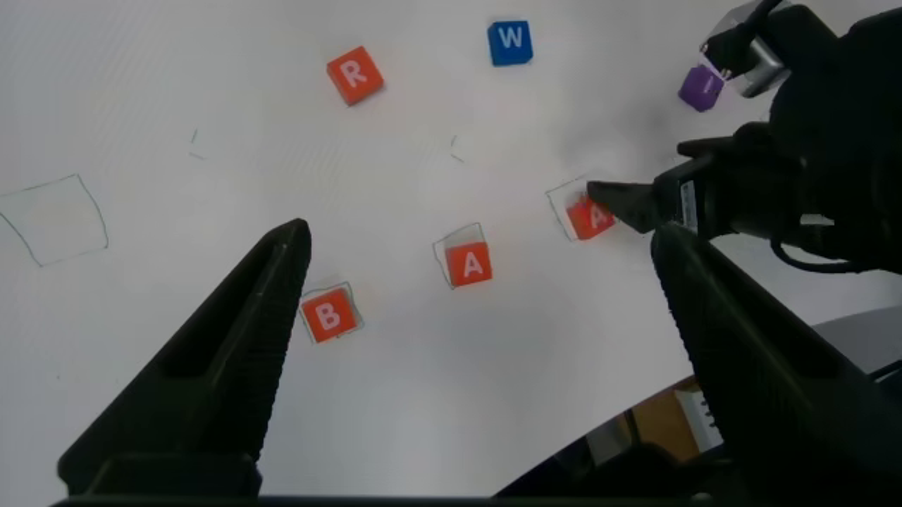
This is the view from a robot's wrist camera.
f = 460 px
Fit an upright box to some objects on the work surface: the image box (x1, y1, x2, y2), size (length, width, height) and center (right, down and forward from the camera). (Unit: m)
1. blue letter block: [488, 21, 533, 66], [0.033, 0.030, 0.017], [0.045, -0.165, 0.361] m

